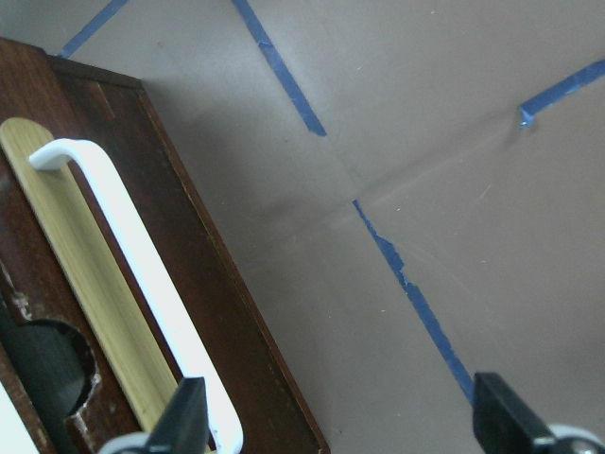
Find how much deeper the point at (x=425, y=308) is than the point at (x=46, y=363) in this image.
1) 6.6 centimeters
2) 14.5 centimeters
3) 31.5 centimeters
2) 14.5 centimeters
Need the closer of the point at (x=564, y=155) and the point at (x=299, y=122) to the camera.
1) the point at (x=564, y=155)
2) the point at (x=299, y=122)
1) the point at (x=564, y=155)
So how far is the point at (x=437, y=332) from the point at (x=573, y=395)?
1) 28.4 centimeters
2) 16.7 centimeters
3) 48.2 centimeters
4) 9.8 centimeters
4) 9.8 centimeters
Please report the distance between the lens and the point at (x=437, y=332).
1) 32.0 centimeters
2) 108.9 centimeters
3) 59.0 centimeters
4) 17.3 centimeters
1) 32.0 centimeters
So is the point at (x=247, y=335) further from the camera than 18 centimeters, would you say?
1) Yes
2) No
1) Yes
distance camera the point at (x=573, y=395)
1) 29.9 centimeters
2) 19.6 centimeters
1) 29.9 centimeters
